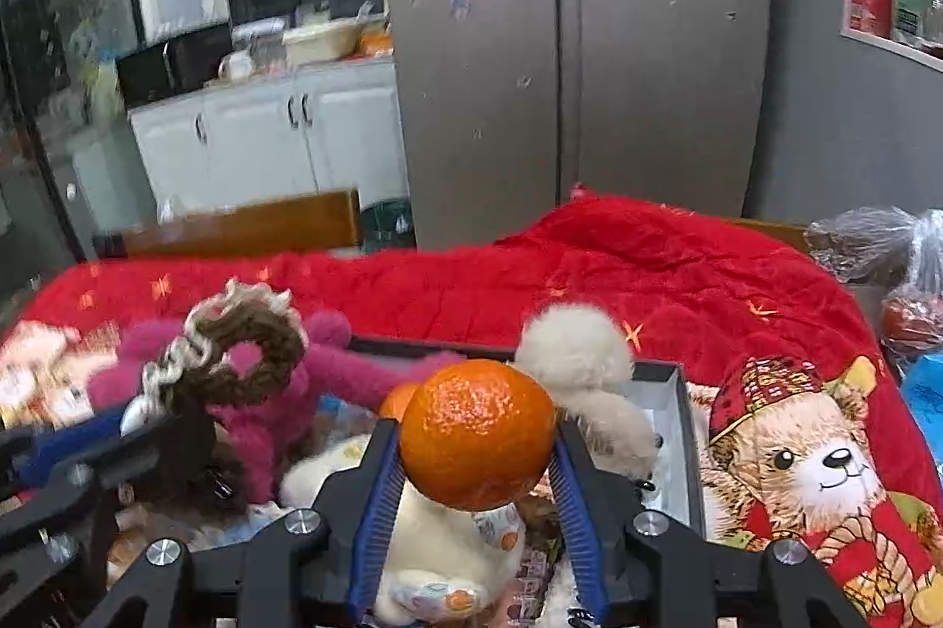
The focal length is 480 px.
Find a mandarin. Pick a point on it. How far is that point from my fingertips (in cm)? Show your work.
Where the fingertips would meet: pixel (478, 435), depth ≈ 12.9 cm
Mandarin: pixel (477, 425), depth ≈ 10.1 cm
Ahead = object depth − fingertip depth = 10.1 − 12.9 = -2.8 cm
Right of the fingertips ≈ 0.0 cm
Down from the fingertips ≈ -1.0 cm
Distance = √(ahead² + right² + down²) = √((-2.8)² + 0.0² + (-1.0)²) = 3.0 cm
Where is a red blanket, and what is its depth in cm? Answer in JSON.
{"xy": [701, 292], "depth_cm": 34.7}
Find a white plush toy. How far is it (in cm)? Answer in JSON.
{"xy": [452, 564], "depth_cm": 16.3}
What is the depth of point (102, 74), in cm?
142.0
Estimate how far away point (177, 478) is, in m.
0.111
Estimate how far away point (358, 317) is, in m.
0.365
